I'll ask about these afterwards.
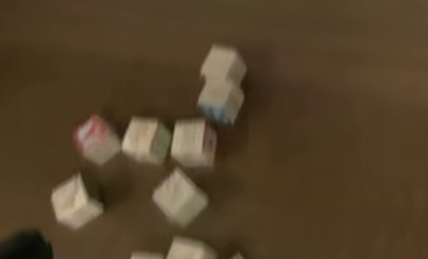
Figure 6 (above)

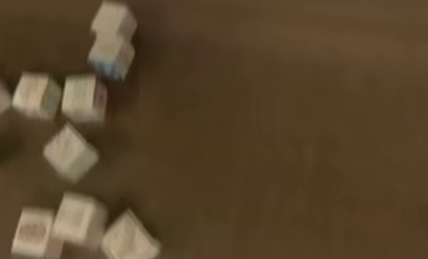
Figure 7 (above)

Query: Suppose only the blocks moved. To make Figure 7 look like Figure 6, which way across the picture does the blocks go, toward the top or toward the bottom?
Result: Toward the bottom.
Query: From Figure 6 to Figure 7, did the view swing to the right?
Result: Yes.
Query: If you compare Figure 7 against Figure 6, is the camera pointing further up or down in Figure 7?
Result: Down.
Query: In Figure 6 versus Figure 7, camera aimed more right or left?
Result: Left.
